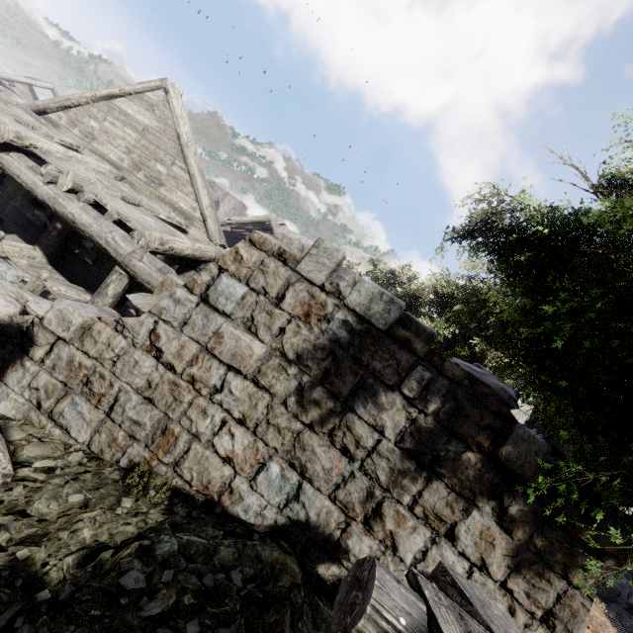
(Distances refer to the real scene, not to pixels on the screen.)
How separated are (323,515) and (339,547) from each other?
1.05ft

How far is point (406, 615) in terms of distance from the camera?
1.13 m

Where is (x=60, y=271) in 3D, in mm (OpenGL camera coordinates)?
(-7131, 1255, -8828)

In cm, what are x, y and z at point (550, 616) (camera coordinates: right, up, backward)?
(205, -264, -278)

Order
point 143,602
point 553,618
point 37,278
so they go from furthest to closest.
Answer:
point 37,278
point 553,618
point 143,602

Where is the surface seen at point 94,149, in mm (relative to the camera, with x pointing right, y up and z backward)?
(-6709, 5035, -9562)

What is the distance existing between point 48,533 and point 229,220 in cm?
1791

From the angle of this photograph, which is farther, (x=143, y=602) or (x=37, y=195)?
(x=37, y=195)

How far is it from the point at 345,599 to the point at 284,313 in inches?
97.8

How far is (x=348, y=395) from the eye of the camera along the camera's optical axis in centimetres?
322

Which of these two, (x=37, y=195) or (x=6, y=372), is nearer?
(x=6, y=372)

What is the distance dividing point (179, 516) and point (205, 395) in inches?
44.0

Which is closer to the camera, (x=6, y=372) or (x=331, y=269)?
(x=331, y=269)

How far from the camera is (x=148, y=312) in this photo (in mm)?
3580

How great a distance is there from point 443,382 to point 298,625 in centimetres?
239

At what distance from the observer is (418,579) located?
135 centimetres

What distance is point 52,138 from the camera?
28.6 ft

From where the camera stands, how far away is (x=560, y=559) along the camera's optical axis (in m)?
2.81

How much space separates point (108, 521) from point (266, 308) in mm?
2297

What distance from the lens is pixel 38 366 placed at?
3.65 m

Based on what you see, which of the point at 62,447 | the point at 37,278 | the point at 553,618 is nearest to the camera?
the point at 553,618

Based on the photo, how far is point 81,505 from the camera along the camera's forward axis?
8.93 ft

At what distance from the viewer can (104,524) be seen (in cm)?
259
